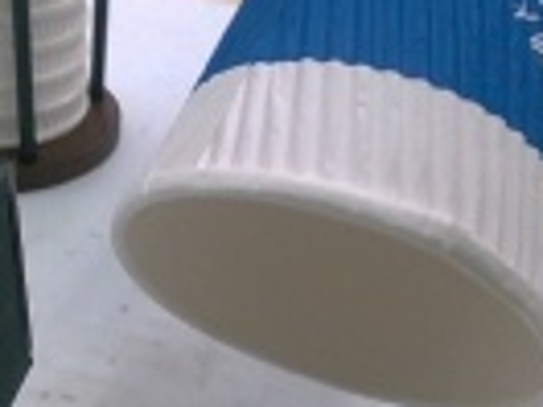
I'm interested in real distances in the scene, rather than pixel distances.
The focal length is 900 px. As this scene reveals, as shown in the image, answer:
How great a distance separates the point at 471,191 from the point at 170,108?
1.138 feet

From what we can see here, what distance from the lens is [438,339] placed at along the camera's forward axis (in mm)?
121

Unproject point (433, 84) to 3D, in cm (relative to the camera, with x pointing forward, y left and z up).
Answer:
(11.8, -2.1, 1.6)

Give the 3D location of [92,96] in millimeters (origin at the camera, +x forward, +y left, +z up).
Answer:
(413, 83, 49)

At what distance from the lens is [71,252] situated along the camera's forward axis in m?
0.337

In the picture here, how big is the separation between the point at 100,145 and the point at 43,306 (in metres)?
0.101

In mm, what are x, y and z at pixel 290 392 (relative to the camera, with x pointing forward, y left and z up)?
(289, -6, -61)

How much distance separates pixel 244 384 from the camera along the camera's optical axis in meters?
0.289

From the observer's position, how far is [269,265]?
0.394ft

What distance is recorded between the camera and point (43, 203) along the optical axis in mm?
363

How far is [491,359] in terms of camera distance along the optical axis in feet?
0.398

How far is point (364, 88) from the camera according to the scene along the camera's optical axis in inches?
4.58

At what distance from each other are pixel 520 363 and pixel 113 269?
0.232 m

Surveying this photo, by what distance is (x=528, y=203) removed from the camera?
11.6 centimetres

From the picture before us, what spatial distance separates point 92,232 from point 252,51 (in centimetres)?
23.7

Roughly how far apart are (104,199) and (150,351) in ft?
0.306

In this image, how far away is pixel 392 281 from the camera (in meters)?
0.114

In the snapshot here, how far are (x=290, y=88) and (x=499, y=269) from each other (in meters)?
0.036
